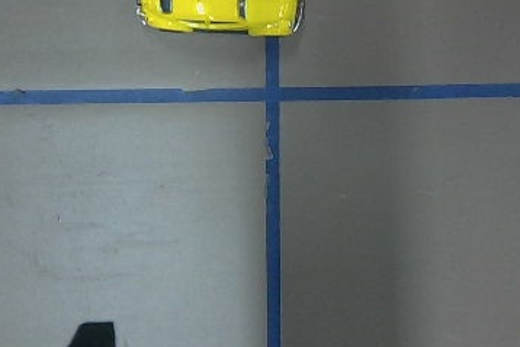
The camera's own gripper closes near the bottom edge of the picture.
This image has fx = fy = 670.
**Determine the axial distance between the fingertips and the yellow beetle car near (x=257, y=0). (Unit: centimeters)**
28.8cm

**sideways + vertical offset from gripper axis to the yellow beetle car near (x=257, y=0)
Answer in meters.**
left 0.017m, up 0.090m

